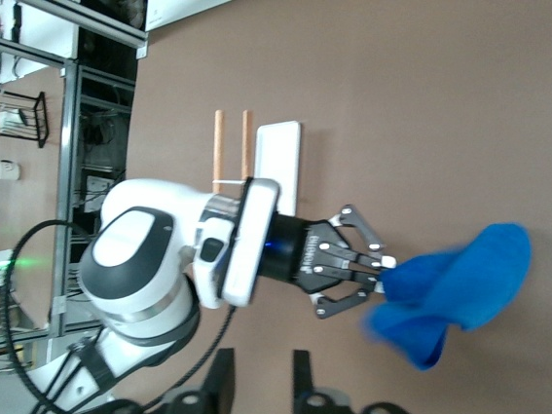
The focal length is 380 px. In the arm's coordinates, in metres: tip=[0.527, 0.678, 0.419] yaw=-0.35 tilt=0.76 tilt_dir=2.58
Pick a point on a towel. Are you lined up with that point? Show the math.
Towel: at (461, 292)
Where the gripper would land if it went straight down: (476, 297)
Error right in the picture ~ -0.012 m
Error up in the picture ~ 0.005 m
Picture right, in the arm's axes = (cos(yaw), sin(yaw)) = (cos(-0.35), sin(-0.35)) = (0.939, -0.343)
Picture up, in the arm's axes = (-sin(yaw), cos(yaw)) = (0.343, 0.939)
Move = error right * picture right + error up * picture up = -0.012 * (0.939, -0.343) + 0.005 * (0.343, 0.939) = (-0.010, 0.009) m
Target = tip + move = (0.527, 0.678) + (-0.010, 0.009) = (0.517, 0.687) m
Distance to move = sqrt((-0.010)**2 + 0.009**2) = 0.013 m
Lined up (within 0.02 m)? 0.013 < 0.02, so yes
